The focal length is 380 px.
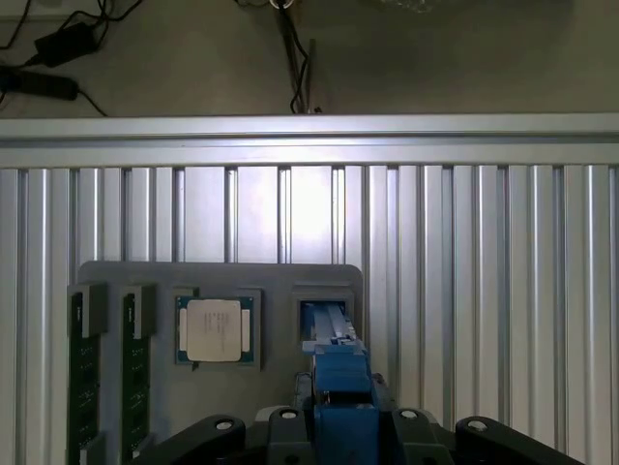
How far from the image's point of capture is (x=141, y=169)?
28.3cm

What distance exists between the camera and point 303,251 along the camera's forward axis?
0.912 ft

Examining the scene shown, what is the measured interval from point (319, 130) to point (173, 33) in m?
1.107

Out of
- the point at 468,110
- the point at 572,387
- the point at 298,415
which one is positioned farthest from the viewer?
the point at 468,110

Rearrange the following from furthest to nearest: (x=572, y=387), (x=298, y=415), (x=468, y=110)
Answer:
1. (x=468, y=110)
2. (x=572, y=387)
3. (x=298, y=415)

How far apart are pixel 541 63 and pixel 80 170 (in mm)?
1274

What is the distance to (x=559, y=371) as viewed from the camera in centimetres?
27.1

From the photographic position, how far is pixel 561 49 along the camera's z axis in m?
1.108

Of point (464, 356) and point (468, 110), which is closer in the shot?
point (464, 356)

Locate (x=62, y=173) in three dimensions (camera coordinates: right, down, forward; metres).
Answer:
(-0.186, -0.047, 0.284)

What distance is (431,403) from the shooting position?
0.272 meters

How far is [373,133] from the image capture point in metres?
0.278

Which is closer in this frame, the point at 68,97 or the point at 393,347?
the point at 393,347

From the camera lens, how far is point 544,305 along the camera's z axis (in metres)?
0.272

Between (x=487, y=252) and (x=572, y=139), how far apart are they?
0.104m

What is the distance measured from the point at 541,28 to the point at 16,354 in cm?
141.7

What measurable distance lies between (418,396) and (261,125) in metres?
0.227

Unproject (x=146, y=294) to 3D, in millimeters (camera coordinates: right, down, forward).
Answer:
(-110, 39, 257)

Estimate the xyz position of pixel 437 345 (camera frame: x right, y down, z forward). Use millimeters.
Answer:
(93, 78, 273)

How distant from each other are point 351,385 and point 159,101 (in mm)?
1212

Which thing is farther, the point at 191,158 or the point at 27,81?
the point at 27,81

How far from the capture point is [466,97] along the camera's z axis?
3.633 ft

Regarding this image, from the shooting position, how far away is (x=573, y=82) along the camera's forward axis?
1.103 m
